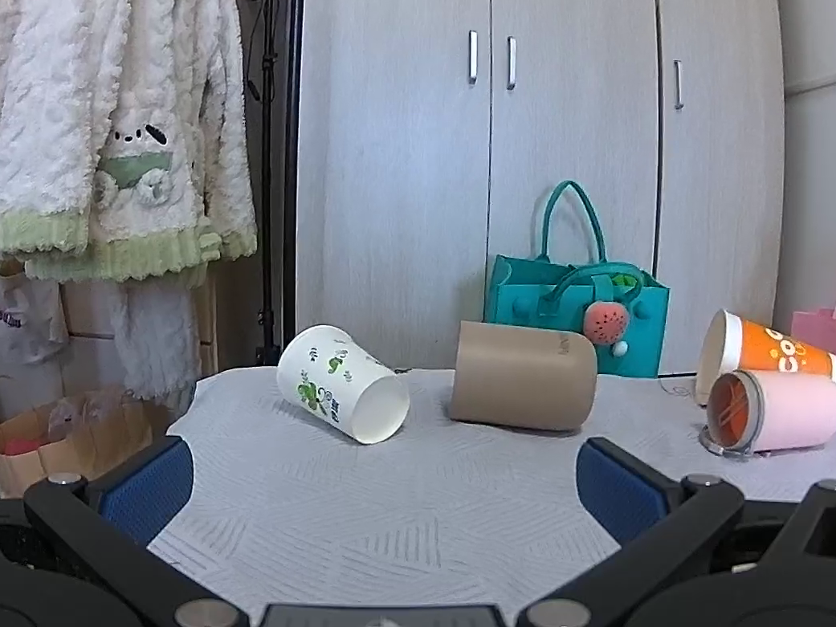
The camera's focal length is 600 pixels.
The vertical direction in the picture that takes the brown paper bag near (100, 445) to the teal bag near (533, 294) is up.
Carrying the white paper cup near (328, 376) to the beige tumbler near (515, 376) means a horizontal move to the right in the frame.
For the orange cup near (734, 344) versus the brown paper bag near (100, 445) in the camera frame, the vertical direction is up.
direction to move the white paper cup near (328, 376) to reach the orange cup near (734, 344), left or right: right
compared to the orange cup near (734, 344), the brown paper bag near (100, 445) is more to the left in this shot.
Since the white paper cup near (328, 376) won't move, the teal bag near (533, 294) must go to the left in the image to meet it.
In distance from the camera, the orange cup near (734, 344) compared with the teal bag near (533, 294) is closer.
